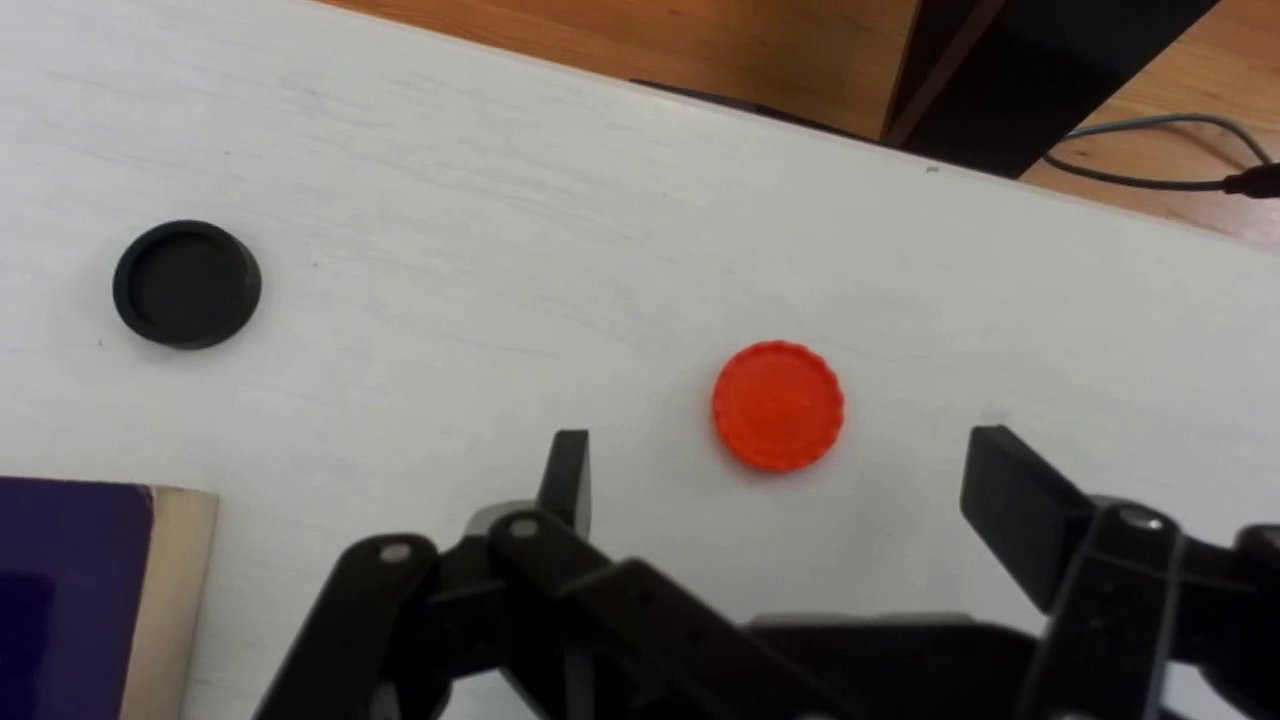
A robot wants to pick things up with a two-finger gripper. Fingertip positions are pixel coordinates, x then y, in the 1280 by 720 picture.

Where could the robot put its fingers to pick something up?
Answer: [[126, 380], [258, 199]]

